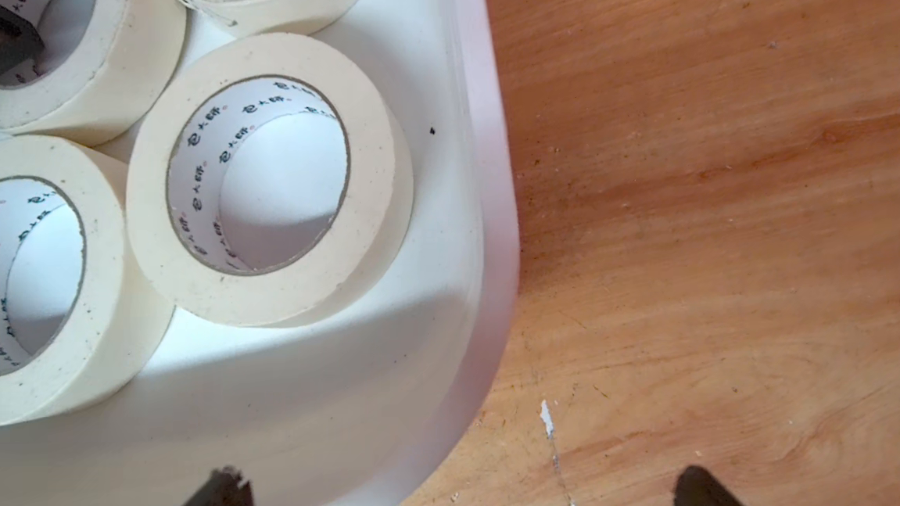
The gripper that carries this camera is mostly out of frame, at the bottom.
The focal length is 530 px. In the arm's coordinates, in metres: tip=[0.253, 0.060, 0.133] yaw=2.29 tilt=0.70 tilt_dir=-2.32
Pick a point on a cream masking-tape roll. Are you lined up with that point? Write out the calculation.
Cream masking-tape roll: at (27, 316)
Going straight down, the gripper lands at: (486, 407)
Gap right in the image ≈ -0.181 m
Gap up in the image ≈ 0.031 m
Image right, in the arm's axes = (cos(yaw), sin(yaw)) = (cos(2.29), sin(2.29)) = (-0.659, 0.752)
Image up, in the arm's axes = (-sin(yaw), cos(yaw)) = (-0.752, -0.659)
Move = gap right * image right + gap up * image up = -0.181 * (-0.659, 0.752) + 0.031 * (-0.752, -0.659) = (0.096, -0.157) m
Target = tip + move = (0.253, 0.060) + (0.096, -0.157) = (0.349, -0.097) m
Length of the move = sqrt(0.096^2 + (-0.157)^2) = 0.184 m
Lined up (within 0.02 m)? 0.184 >= 0.02, so no
